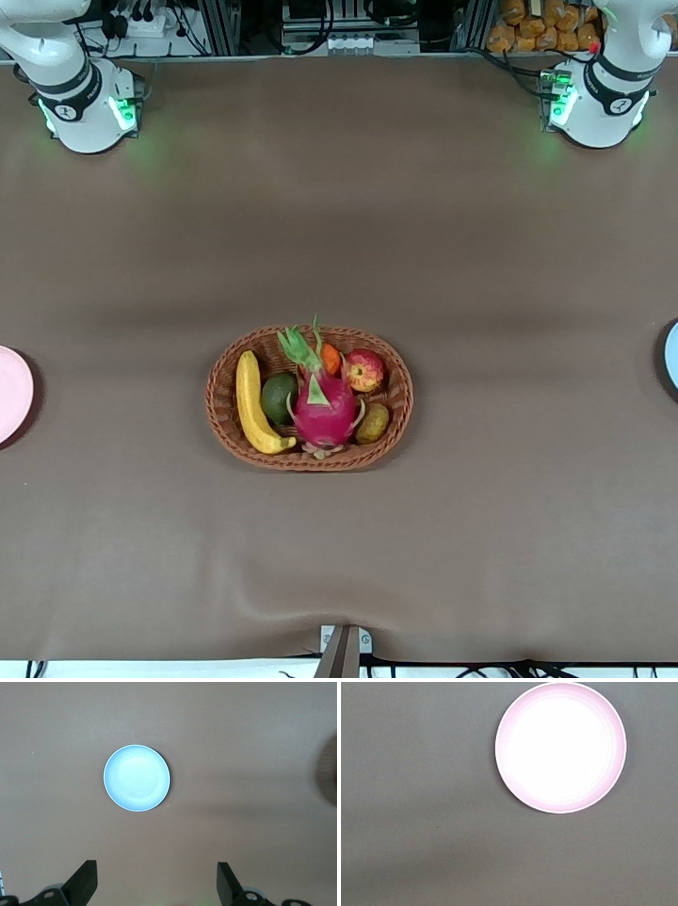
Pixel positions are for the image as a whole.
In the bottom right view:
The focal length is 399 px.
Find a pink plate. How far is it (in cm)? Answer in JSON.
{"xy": [561, 748], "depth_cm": 61.5}
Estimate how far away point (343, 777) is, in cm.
61.6
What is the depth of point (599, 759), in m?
0.617
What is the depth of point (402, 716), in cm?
60.7
